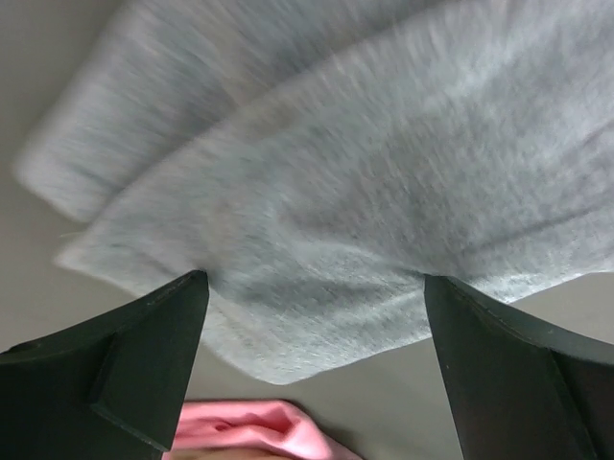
Could you tell me how far apart the point at column 20, row 255 and the point at column 298, row 186 really are?
Answer: 15.1 cm.
Say the depth of the point at column 50, row 98.
Answer: 11.9 cm.
At what distance from the camera does the point at column 321, row 233 appear?
Answer: 14.0 cm.
So how far away from us is the point at column 539, row 409 in this picture?
Answer: 7.2 cm.
farther from camera: the point at column 298, row 186 or the point at column 20, row 255?
Answer: The point at column 20, row 255.
Hey, which is nearer the camera, the point at column 350, row 85 or the point at column 431, row 411?
Answer: The point at column 350, row 85.
How much distance lies between the point at column 321, row 233 and the point at column 539, row 409, point to point?
Answer: 8.6 cm.
